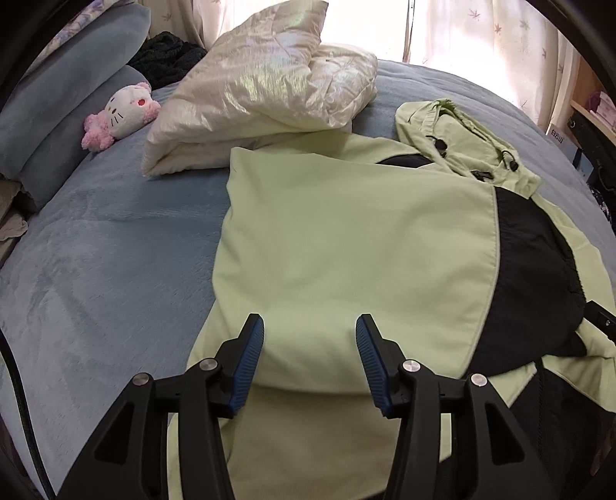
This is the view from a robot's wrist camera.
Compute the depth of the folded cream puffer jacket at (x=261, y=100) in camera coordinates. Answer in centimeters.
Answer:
18.0 centimeters
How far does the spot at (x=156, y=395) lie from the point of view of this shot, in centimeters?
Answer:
6.0 centimeters
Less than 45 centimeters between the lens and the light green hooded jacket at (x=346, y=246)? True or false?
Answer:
True
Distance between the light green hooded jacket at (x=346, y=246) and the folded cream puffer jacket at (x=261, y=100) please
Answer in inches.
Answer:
6.1 inches
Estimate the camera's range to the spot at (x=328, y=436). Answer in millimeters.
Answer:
105 millimeters
